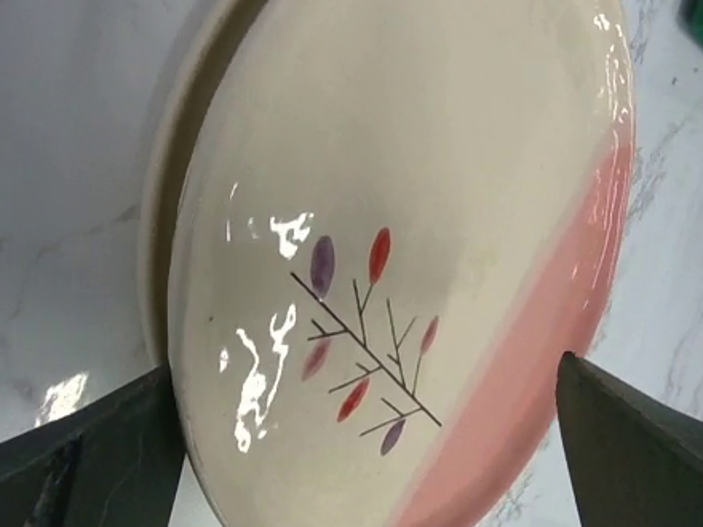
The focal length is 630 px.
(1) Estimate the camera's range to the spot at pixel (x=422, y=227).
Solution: Around 0.179 m.
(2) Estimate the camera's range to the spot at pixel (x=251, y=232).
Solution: Around 0.139 m.
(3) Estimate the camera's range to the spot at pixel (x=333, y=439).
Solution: Around 0.173 m.
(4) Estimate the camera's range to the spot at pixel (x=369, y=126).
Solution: Around 0.156 m.
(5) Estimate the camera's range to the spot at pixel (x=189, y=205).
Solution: Around 0.130 m.
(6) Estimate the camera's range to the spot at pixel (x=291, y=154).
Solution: Around 0.142 m.
